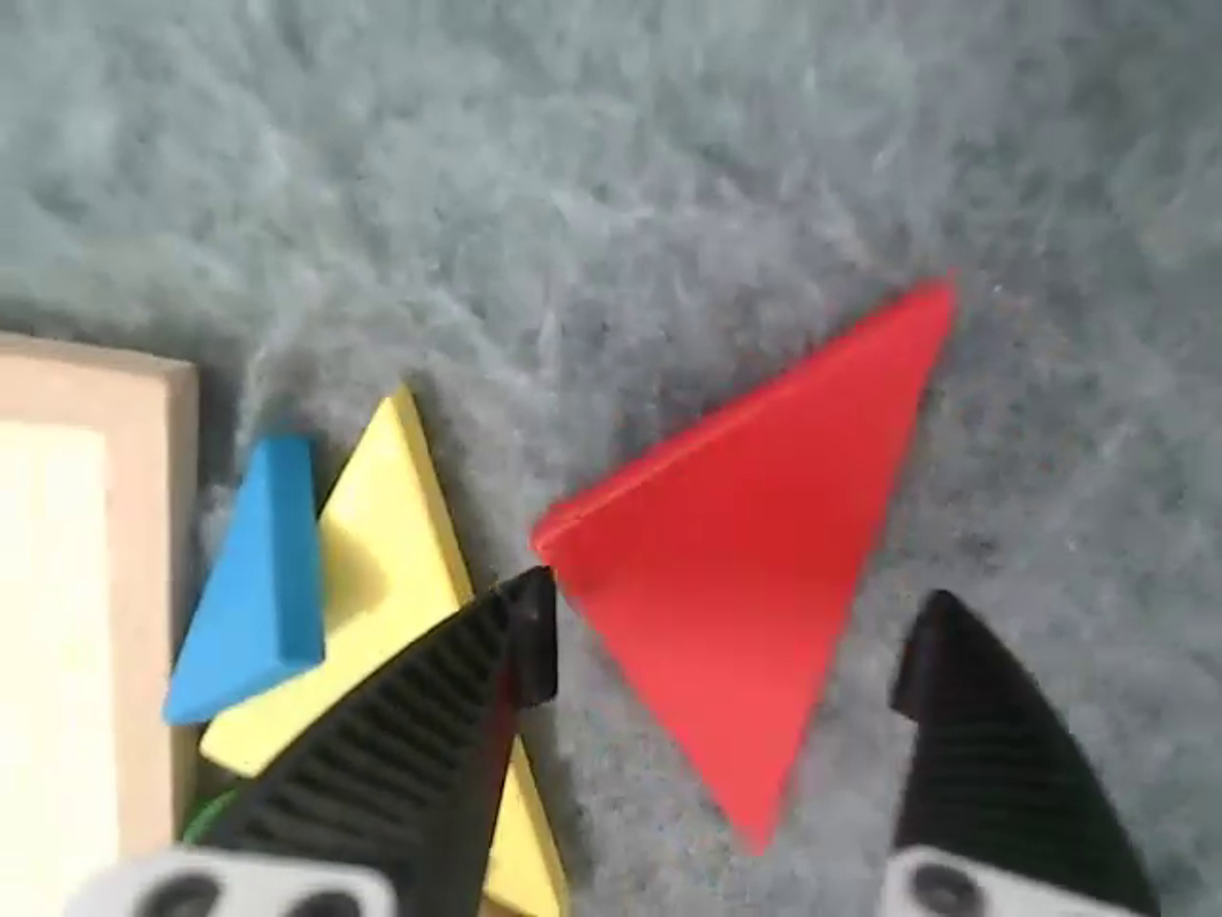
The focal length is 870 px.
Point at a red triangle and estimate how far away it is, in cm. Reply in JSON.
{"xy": [764, 554], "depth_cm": 12.9}
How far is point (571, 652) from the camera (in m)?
0.143
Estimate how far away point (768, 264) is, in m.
0.123
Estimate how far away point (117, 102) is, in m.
0.119
